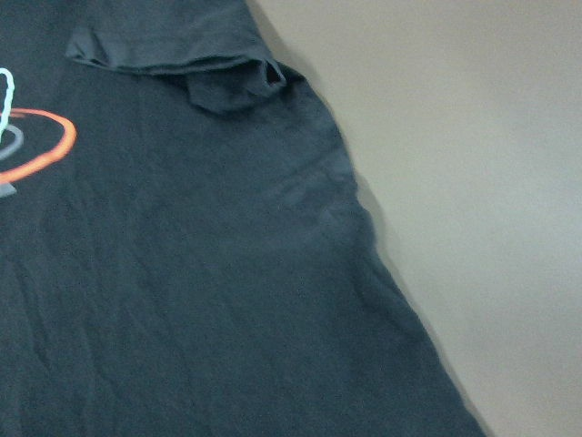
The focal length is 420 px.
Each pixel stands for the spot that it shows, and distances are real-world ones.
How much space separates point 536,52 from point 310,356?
230 millimetres

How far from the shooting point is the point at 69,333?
25.1 centimetres

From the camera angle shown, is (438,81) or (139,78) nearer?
(438,81)

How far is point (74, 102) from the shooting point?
307 mm

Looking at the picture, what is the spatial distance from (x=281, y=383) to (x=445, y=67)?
0.217m

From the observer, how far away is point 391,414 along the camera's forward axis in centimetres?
22.2

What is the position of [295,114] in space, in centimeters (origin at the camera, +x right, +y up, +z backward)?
(0.2, 6.8, -27.8)

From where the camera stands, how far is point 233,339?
0.791 ft

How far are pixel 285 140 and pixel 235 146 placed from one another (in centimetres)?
3.3

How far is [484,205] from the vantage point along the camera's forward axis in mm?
244

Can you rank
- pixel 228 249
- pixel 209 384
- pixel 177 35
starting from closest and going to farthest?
pixel 209 384
pixel 228 249
pixel 177 35

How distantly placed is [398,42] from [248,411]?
0.245 m

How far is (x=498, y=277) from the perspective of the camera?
233mm

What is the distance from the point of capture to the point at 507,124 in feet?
0.829

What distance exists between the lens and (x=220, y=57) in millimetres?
289

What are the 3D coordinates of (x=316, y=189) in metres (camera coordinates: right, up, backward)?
(0.015, 0.017, -0.260)

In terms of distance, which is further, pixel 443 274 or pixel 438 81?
pixel 438 81

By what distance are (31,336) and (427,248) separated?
0.241 meters

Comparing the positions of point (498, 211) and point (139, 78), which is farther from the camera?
point (139, 78)

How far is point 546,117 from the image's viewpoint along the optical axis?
0.250 m

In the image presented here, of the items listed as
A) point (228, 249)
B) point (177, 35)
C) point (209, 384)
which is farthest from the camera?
point (177, 35)

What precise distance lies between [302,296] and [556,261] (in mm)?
141

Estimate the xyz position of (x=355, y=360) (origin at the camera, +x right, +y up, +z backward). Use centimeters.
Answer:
(3.5, -7.9, -23.2)
